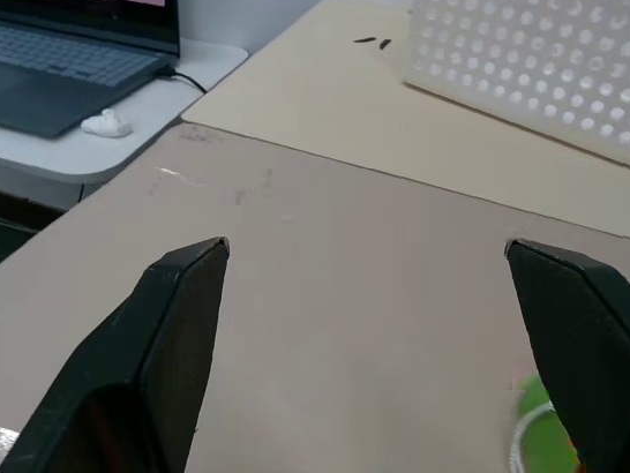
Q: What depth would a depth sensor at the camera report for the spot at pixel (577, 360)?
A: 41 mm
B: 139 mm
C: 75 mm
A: C
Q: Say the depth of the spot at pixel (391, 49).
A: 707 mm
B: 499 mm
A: B
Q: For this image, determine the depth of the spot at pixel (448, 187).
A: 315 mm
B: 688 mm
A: A
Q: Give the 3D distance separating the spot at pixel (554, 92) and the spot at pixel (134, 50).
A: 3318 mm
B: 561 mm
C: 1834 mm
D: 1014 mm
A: B
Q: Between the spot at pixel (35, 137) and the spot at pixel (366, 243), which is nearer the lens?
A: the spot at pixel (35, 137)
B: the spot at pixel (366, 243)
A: B
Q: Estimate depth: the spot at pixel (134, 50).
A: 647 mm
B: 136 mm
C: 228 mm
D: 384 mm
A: A
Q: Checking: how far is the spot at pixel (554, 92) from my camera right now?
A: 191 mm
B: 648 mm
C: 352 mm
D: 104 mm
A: C
